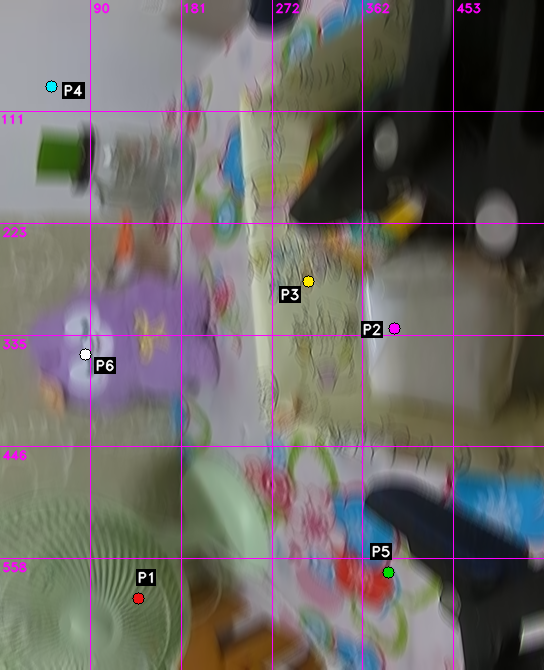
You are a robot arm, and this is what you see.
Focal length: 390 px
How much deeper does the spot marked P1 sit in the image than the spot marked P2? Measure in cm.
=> roughly 5.8 centimeters
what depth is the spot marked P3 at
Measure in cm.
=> roughly 21.8 centimeters
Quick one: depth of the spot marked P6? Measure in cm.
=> roughly 38.1 centimeters
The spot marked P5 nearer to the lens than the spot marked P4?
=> yes
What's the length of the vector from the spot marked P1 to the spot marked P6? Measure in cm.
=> roughly 25.0 centimeters
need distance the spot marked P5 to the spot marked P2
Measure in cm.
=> roughly 20.5 centimeters
